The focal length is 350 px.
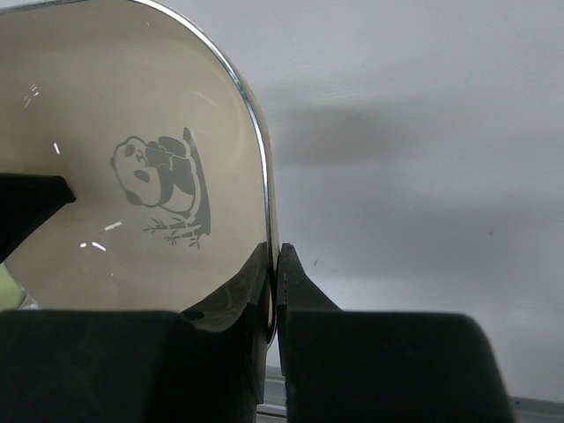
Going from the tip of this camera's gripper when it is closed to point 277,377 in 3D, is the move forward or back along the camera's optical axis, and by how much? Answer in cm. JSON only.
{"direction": "back", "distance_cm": 9.3}

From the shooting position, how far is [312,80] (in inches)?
11.89

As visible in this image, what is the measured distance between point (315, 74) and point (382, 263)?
17.4 cm

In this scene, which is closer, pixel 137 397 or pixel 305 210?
pixel 137 397

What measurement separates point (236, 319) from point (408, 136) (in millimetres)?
252

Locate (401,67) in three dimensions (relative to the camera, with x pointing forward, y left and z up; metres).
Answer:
(0.278, -0.090, 0.115)

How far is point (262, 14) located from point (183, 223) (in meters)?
0.225

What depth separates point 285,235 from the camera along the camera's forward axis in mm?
326

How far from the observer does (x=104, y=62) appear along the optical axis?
0.151 meters

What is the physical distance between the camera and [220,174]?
167 mm

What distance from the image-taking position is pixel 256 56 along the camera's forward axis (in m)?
0.315

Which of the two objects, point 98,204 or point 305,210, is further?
point 305,210

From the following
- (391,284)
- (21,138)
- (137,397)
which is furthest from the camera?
(391,284)

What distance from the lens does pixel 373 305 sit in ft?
1.008

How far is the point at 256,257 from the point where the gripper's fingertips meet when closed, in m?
0.027

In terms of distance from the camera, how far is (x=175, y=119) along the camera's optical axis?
0.160 meters

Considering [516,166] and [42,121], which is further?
[516,166]

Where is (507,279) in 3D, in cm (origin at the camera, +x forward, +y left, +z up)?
(27.1, -17.2, -5.6)

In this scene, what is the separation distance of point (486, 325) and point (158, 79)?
29.6 cm

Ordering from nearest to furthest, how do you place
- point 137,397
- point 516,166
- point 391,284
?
point 137,397
point 516,166
point 391,284

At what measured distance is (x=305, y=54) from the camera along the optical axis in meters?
0.301

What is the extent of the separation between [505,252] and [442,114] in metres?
0.120

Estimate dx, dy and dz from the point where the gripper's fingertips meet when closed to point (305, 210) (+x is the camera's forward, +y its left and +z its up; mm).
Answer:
(168, -20, 18)

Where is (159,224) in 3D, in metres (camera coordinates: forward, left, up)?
(0.185, 0.070, -0.008)

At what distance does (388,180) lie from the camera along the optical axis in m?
0.291

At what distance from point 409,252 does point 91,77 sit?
0.834 feet

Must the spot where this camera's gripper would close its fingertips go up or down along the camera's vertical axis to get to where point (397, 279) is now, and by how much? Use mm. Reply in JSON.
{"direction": "down", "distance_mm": 42}
